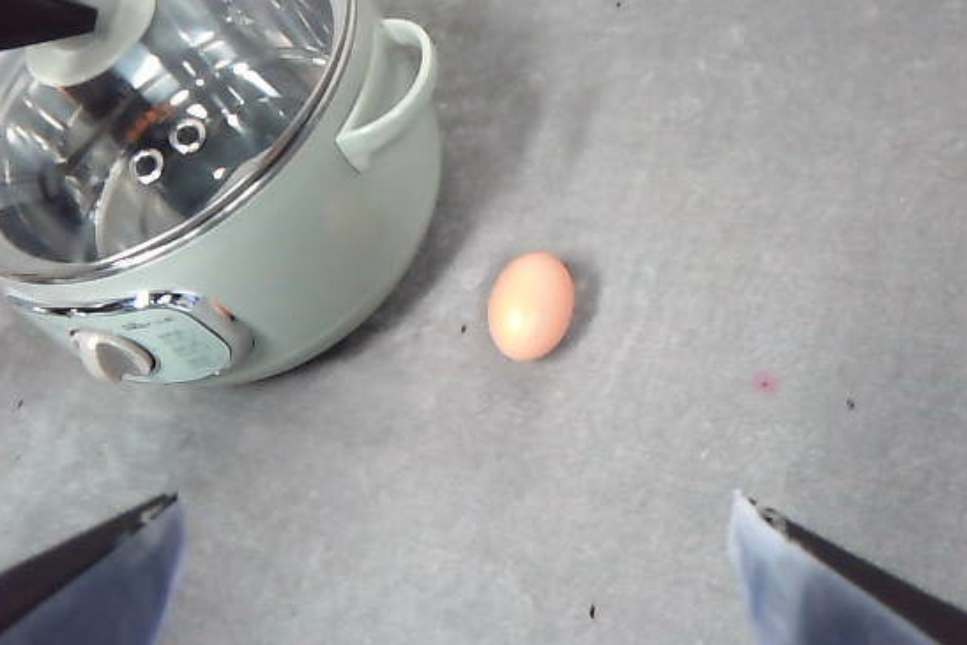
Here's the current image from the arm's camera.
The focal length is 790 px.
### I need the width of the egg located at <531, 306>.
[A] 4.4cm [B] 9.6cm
A

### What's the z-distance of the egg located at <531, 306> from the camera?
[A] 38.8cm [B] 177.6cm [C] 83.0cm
A

